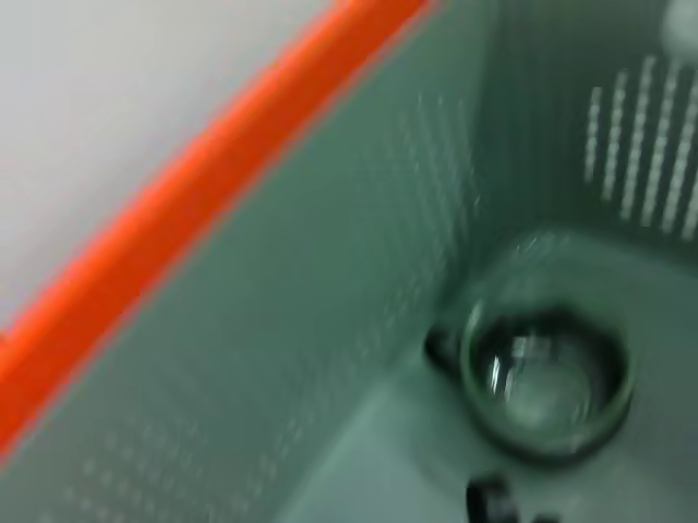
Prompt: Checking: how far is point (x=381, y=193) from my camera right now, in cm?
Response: I'd say 28.0 cm.

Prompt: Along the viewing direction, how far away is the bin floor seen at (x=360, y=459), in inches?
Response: 13.0 in, roughly.

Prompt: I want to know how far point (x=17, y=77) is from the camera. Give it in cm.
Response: 18.4 cm.

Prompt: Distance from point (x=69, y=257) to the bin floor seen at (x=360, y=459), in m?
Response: Close to 0.177 m.

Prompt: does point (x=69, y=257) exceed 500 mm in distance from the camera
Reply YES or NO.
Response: NO

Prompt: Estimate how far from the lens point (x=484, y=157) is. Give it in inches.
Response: The camera is 12.7 in from point (x=484, y=157).

